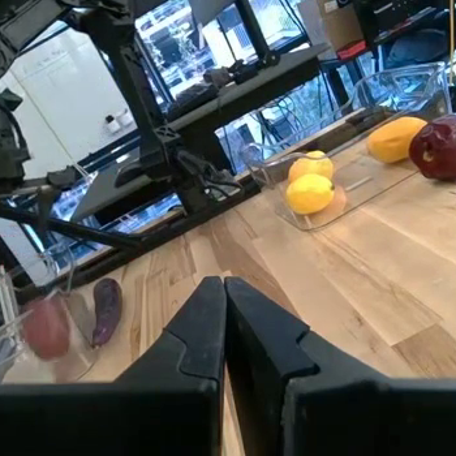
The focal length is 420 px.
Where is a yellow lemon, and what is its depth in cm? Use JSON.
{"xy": [309, 193], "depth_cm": 53.7}
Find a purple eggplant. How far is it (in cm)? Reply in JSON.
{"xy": [107, 287], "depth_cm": 63.6}
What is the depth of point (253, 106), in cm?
104.0
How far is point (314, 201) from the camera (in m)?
0.539
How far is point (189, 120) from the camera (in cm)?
104.8
